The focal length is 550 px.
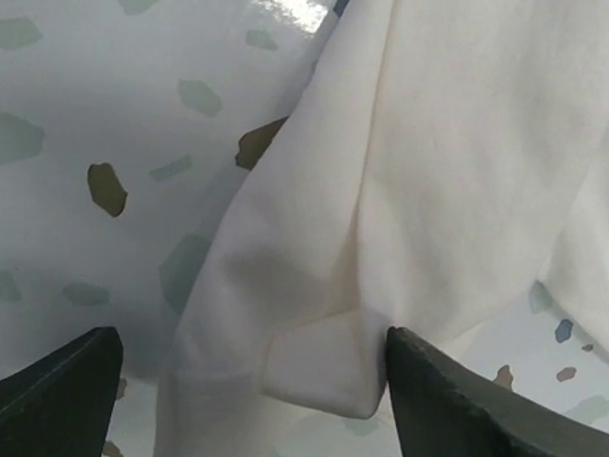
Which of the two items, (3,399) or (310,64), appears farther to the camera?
(310,64)

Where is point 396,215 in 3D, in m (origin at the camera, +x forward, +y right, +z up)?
(0.149, 0.025, 0.003)

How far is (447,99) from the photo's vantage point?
144mm

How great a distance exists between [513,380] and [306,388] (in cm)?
8.9

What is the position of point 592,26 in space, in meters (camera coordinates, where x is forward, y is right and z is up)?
(0.145, 0.074, 0.052)

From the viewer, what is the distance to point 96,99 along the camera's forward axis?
4.94 inches

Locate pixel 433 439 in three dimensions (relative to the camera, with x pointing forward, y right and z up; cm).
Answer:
(10.3, 2.4, -4.0)

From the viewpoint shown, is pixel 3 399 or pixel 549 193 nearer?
pixel 3 399

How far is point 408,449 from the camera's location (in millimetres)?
124

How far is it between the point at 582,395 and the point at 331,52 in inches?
6.57

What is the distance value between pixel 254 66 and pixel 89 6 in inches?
1.53

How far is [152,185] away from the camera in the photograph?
0.447ft

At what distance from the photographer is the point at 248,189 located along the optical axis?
0.460ft

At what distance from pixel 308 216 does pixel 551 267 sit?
8.9 centimetres

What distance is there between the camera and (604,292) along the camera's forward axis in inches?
7.38

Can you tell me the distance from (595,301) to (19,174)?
0.18 metres

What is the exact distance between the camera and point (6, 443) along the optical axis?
8.2cm

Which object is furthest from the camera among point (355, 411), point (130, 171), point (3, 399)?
point (355, 411)

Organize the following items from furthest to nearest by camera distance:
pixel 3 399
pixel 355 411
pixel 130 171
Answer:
pixel 355 411
pixel 130 171
pixel 3 399

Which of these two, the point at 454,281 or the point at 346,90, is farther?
the point at 454,281

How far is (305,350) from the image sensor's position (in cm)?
15.1

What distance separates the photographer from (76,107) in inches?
4.92

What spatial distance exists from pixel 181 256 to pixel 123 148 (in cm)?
3.2
